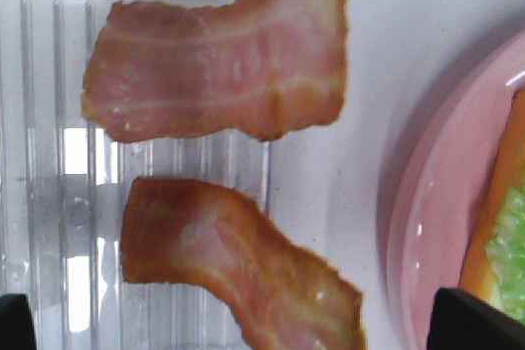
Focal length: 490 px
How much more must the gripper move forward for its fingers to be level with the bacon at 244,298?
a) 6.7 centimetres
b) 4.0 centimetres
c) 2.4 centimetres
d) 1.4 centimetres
b
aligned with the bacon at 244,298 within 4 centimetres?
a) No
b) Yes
b
